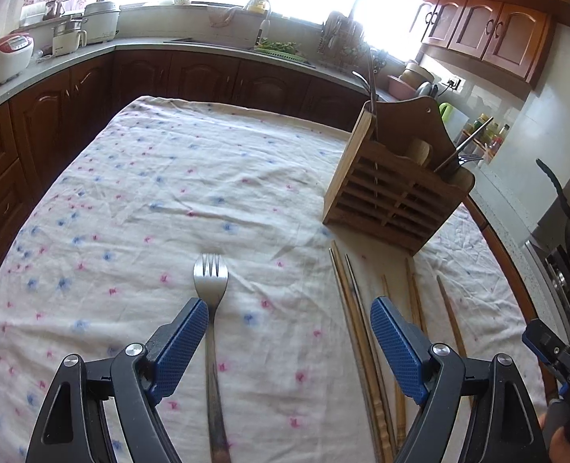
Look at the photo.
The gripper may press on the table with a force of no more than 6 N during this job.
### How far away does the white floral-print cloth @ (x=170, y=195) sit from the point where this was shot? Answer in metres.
0.250 meters

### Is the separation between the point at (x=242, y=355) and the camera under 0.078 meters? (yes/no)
No

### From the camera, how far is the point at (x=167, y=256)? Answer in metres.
0.200 meters

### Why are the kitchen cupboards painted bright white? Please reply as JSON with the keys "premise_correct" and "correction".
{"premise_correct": false, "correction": "The cupboards are not bright white; they are dark reddish-brown."}

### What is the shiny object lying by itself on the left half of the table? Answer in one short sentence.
It is a metal fork with a long handle.

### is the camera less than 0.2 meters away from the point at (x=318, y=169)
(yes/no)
No

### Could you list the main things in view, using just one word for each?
fork, sticks, rack, tablecloth, cupboards, counter, bowls, grippers

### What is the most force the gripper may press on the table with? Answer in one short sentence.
The gripper may press with at most 6 N.

